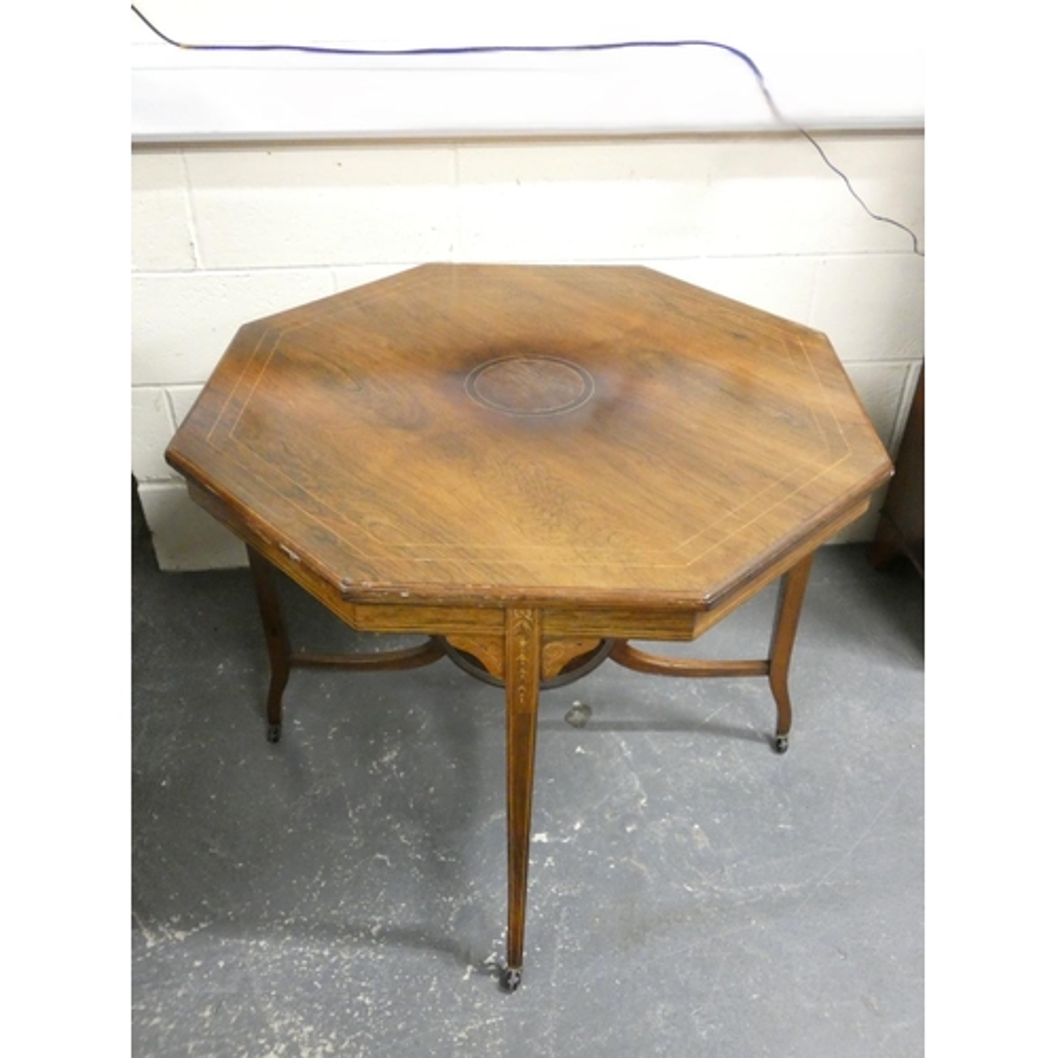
Question: I'm curious how long the circular inlaid medallion is. Report lengths in m.
Answer: It comes to about 0.19 meters.

Question: Let's figure out how wide the octagonal table is. Report lengths in m.
Answer: It's about 0.97 meters across.

Question: Camera distance of the octagonal table? Report lengths in m.
Answer: 2.02 meters or so.

